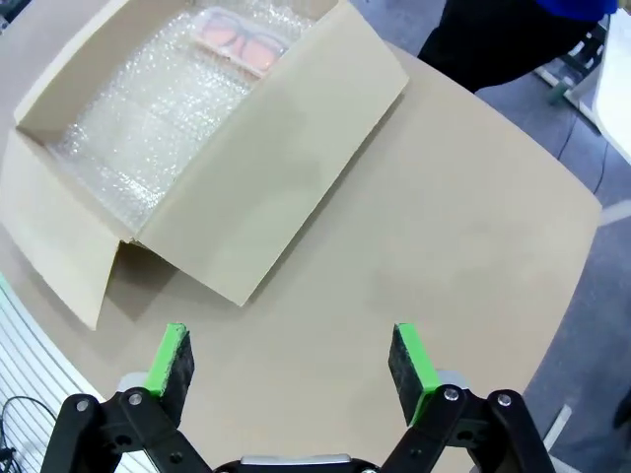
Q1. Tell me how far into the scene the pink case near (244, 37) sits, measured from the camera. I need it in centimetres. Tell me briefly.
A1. Around 39.9 cm.

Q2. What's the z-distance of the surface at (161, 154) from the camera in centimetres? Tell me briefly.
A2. 39.1 cm.

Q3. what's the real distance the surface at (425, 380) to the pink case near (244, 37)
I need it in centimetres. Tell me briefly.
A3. Just about 44.5 cm.

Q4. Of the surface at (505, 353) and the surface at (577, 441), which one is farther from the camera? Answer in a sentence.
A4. It's the surface at (577, 441).

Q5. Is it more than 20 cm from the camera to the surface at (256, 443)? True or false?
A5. True.

